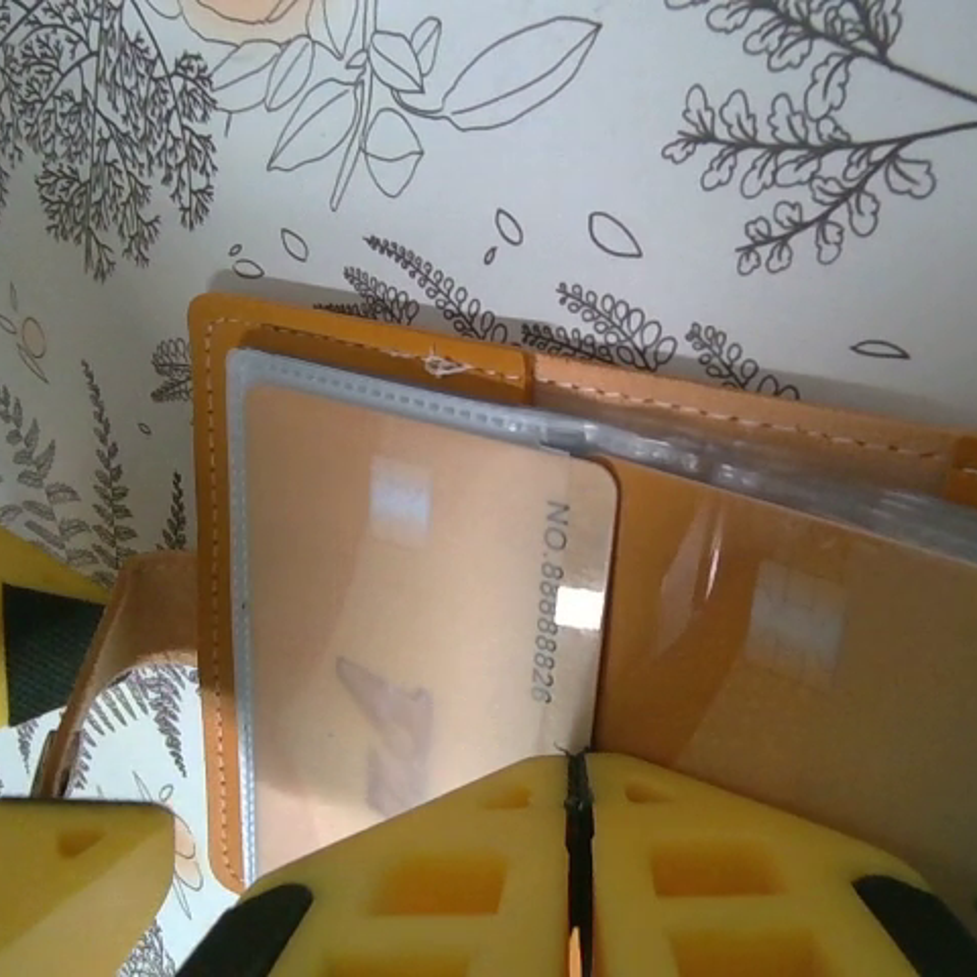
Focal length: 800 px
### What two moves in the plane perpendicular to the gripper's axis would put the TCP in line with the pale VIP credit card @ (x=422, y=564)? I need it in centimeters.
The gripper should go 1.9 cm to the left and 2.2 cm up.

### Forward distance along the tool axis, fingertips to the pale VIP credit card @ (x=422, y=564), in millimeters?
14 mm or so.

